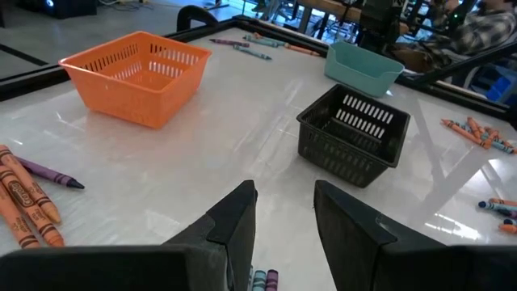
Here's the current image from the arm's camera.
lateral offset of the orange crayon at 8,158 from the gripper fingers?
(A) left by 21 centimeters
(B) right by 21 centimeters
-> A
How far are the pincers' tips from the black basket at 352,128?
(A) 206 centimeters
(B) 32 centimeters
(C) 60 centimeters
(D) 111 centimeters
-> B
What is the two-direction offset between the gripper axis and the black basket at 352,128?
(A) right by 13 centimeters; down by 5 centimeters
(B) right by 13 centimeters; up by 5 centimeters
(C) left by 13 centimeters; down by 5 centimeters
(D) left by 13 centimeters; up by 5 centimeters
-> A
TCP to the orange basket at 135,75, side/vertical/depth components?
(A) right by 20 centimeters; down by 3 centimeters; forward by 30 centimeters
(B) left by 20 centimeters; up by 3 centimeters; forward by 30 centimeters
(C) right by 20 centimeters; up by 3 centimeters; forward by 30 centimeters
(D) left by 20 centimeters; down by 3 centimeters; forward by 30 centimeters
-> B
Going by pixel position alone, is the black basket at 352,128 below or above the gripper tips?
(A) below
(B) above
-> B
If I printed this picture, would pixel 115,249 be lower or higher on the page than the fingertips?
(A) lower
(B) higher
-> A
